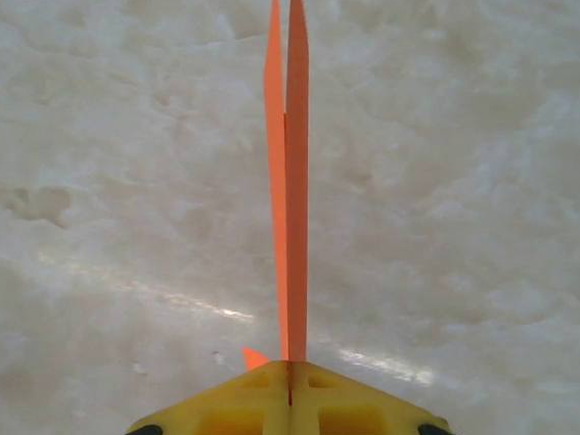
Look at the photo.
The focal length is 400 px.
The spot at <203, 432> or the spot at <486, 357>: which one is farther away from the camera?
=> the spot at <486, 357>
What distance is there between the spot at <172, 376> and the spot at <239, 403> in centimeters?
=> 20.0 centimetres
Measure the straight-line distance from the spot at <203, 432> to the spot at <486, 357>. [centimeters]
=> 24.3 centimetres
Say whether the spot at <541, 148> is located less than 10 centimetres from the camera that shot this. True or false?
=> false
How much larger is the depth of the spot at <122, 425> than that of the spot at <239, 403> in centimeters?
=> 16.9 centimetres
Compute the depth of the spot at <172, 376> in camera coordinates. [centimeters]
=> 24.7 centimetres
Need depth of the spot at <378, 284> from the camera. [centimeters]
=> 26.5 centimetres
